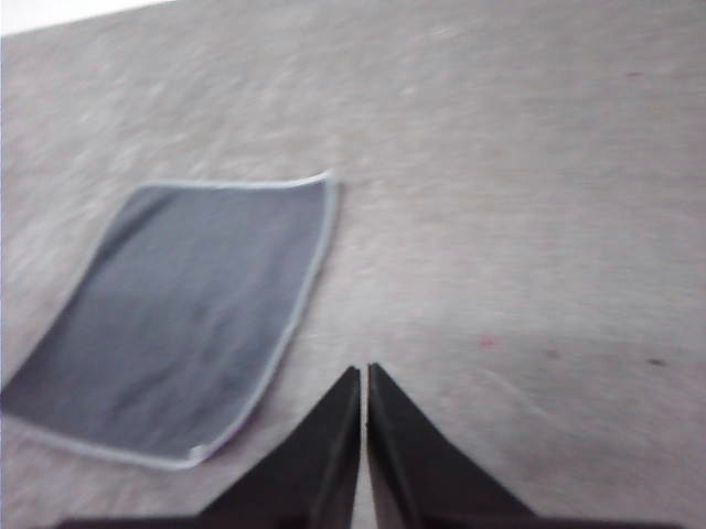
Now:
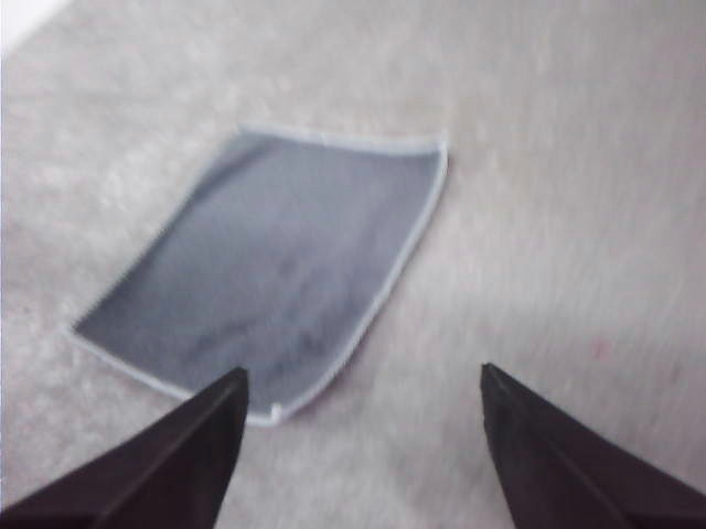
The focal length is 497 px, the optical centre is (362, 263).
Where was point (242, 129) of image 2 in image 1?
[139, 187]
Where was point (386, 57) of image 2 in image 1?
[272, 100]
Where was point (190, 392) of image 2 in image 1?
[118, 450]
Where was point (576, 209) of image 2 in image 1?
[452, 217]
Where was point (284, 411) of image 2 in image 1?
[205, 451]
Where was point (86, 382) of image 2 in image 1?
[11, 458]
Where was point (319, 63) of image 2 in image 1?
[210, 112]
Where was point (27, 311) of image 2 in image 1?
out of view
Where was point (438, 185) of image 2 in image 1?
[331, 213]
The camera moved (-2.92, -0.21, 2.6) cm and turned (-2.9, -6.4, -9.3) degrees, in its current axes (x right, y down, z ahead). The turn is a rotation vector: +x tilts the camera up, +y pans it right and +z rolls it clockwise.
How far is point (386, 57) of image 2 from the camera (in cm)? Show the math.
Same point in image 1: (272, 100)
Lens distortion: small
Without the rotation = (272, 100) rotated by (2.9, 6.4, 9.3) degrees = (357, 66)
Disparity in x = 357 − 386 = -29 px
Pixels from centre = 357 − 362 = -5 px
Depth = (focal length × move right − pixels from centre × move ahead) / disparity = (497 × (-2.92) − (-5) × 2.6) / (-29) = (-1451.24 − (-13)) / (-29) = -1438.24 / (-29) = 49.6 cm
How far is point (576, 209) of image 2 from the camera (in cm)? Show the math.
Same point in image 1: (452, 217)
Lens distortion: small
Without the rotation = (452, 217) rotated by (2.9, 6.4, 9.3) degrees = (520, 210)
Disparity in x = 520 − 576 = -56 px
Pixels from centre = 520 − 362 = 158 px
Depth = (focal length × move right − pixels from centre × move ahead) / disparity = (497 × (-2.92) − 158 × 2.6) / (-56) = (-1451.24 − 410.8) / (-56) = -1862.04 / (-56) = 33.3 cm
